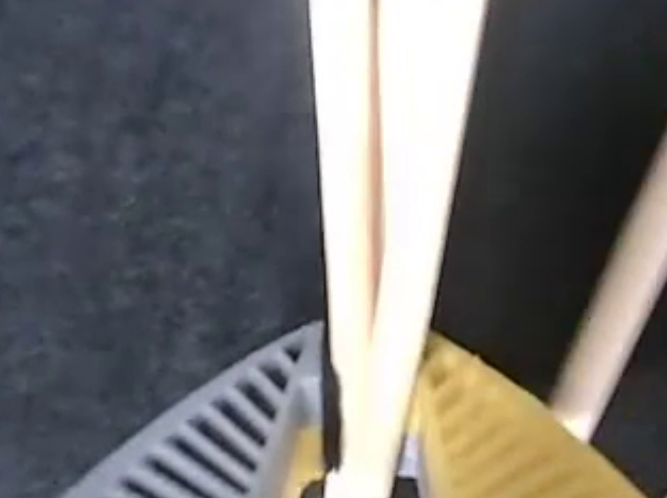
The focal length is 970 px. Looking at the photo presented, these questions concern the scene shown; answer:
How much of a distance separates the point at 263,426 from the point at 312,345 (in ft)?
0.04

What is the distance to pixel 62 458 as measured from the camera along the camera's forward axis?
0.13m

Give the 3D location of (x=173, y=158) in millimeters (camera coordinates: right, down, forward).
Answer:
(-17, -10, 102)

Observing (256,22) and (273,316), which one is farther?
(273,316)

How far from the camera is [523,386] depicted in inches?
4.71

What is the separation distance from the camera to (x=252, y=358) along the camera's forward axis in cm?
11.5

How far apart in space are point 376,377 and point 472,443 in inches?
0.54

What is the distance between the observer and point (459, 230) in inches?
4.15

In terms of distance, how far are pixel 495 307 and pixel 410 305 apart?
0.46 inches

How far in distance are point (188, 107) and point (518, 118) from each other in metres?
0.03

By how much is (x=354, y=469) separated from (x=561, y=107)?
5.3cm

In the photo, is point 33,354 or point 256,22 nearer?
point 256,22

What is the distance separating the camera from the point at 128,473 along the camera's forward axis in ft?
0.33

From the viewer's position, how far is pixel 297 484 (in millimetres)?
110

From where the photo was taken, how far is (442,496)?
100 millimetres

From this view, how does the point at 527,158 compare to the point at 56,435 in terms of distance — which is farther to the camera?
the point at 56,435

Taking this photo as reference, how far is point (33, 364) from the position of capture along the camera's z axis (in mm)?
120

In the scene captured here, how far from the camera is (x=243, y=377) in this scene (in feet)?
0.37

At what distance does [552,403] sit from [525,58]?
4.9 cm

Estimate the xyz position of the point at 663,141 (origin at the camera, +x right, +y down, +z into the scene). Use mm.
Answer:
(34, -11, 98)

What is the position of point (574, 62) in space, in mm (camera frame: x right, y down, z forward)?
(24, -18, 93)
